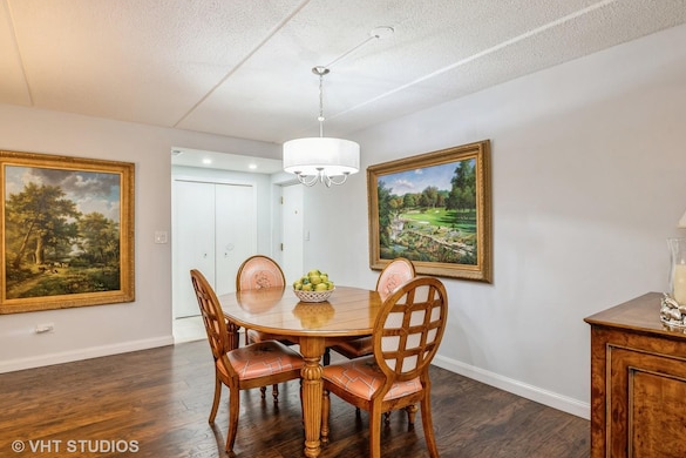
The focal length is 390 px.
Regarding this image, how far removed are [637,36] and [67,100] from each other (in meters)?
4.09

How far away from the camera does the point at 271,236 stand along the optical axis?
5.99m

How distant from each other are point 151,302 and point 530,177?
371 centimetres

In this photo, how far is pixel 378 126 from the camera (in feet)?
13.0

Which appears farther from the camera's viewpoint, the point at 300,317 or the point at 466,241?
the point at 466,241

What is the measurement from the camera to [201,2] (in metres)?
1.83

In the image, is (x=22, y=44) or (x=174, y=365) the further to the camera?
(x=174, y=365)

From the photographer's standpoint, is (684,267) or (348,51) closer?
(684,267)

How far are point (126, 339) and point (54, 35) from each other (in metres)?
2.83

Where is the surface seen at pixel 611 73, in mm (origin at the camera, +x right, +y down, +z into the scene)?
(1617, -935, 2287)

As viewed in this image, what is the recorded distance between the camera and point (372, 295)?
287cm

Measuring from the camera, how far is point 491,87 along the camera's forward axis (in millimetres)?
2918

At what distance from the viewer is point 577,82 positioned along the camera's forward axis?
2.43 metres

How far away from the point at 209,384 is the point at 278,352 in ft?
3.50

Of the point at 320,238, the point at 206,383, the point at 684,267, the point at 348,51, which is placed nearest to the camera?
the point at 684,267

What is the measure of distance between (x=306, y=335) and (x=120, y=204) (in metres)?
2.89

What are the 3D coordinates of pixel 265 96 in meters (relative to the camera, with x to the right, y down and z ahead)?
(-0.63, -1.07, 3.13)

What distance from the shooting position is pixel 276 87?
291cm

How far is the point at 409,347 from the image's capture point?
1.86 m

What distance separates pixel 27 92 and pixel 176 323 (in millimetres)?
3048

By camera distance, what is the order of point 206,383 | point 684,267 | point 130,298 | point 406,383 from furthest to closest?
point 130,298 → point 206,383 → point 406,383 → point 684,267

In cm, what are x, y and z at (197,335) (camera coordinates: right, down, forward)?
(-166, 121, 445)

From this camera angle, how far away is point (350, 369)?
206 centimetres
